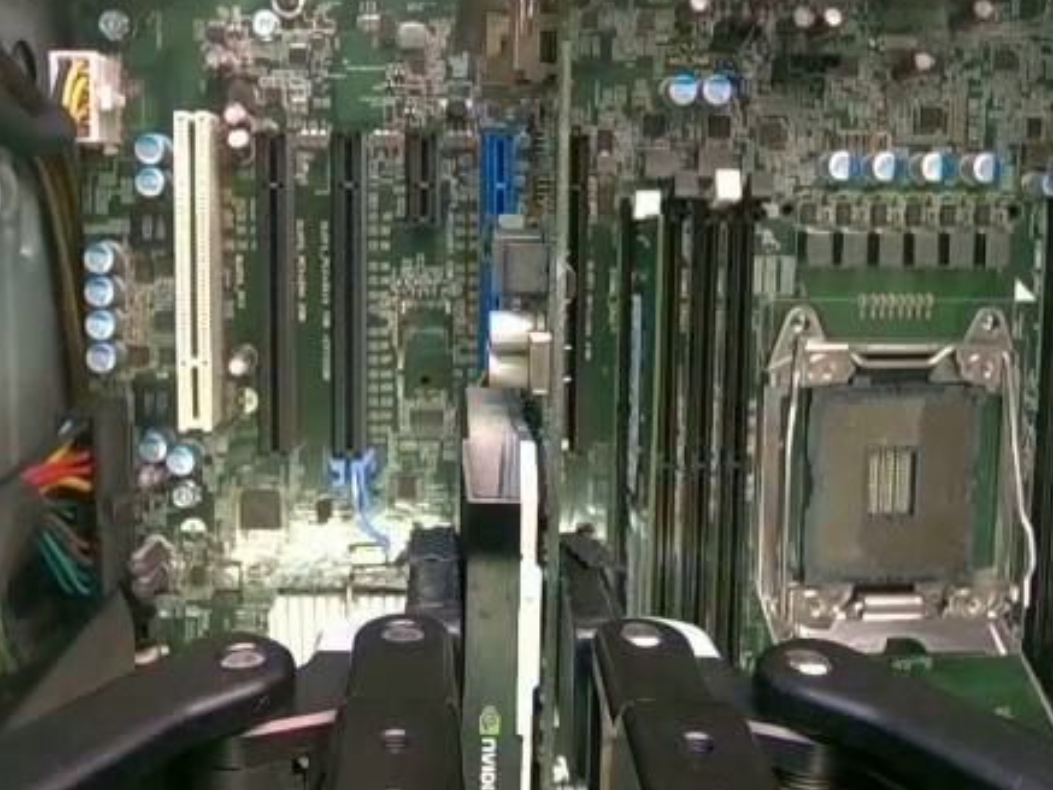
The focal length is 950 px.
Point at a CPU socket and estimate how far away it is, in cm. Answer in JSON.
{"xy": [892, 528], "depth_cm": 27.5}
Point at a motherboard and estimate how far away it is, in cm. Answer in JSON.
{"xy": [791, 242], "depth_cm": 27.0}
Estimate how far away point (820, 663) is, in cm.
10.0
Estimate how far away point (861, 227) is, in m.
0.270
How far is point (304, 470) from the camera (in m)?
0.270
